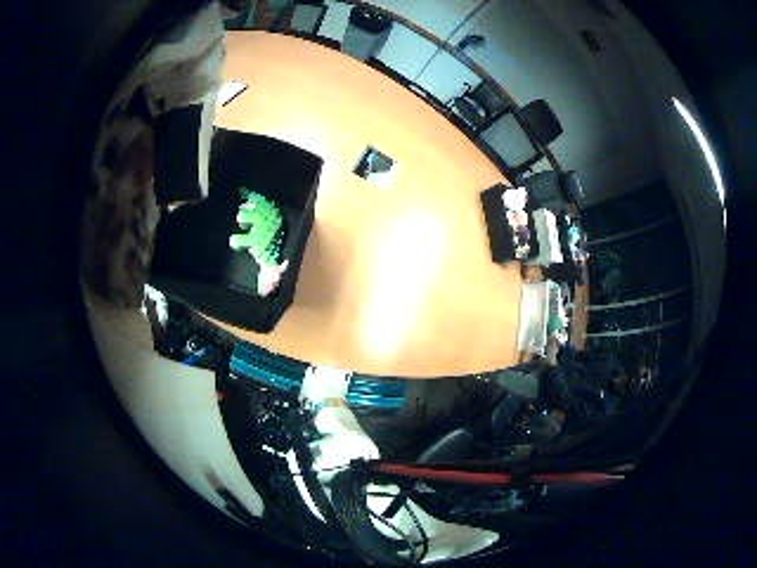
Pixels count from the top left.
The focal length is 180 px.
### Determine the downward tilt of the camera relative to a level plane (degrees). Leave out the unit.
69

